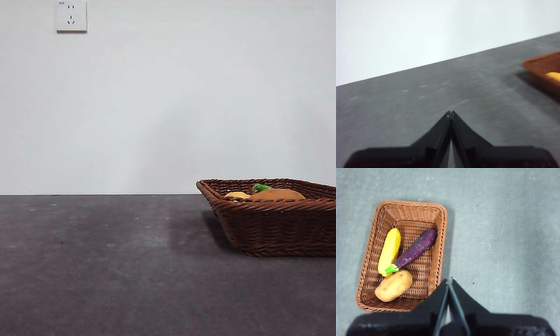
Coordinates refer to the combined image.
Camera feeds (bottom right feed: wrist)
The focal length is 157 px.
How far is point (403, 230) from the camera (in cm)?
46.8
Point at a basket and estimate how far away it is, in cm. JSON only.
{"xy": [437, 231], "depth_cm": 44.5}
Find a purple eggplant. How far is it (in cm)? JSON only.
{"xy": [414, 250], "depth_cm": 40.2}
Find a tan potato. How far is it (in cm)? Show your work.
Location: (393, 286)
Edge pixels: (386, 276), (401, 294)
Size in the image = √((401 − 386)² + (294 − 276)²) = 23 px
True size ≈ 5.6 cm
Distance from the camera = focal length × true size / size in the image = 157 × 5.6 / 23 = 38.2 cm
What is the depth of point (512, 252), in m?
0.470
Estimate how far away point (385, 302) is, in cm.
38.8
